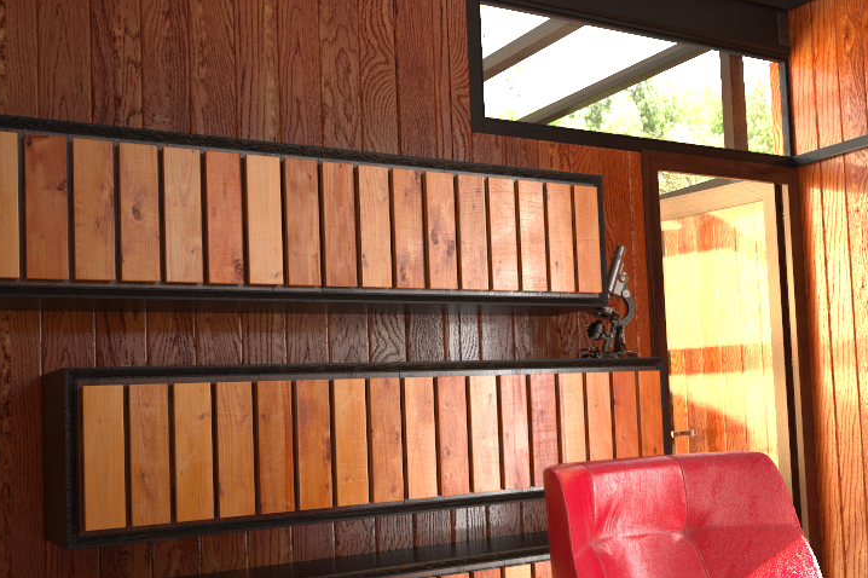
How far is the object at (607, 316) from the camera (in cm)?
327.0
